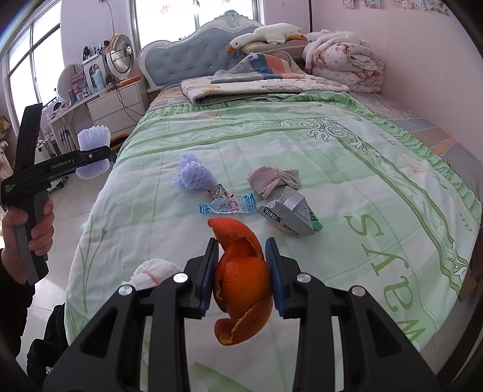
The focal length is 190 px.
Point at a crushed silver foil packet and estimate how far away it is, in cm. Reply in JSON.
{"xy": [289, 211], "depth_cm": 19.9}
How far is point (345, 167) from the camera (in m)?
0.330
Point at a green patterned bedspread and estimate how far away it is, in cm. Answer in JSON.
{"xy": [400, 219], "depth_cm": 22.0}
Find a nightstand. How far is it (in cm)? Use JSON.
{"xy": [106, 109], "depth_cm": 128.8}
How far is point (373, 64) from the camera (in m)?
0.884
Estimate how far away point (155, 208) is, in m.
0.270
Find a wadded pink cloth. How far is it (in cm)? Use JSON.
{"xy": [264, 178], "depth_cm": 27.0}
